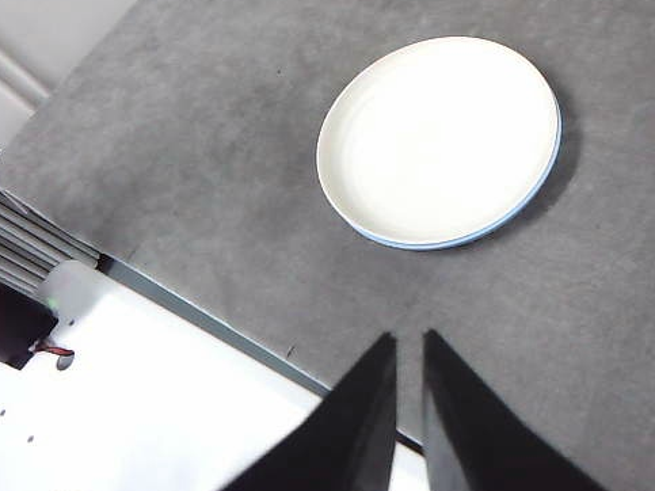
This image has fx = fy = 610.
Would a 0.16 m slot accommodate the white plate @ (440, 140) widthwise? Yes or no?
No.
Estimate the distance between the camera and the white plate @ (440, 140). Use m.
0.521
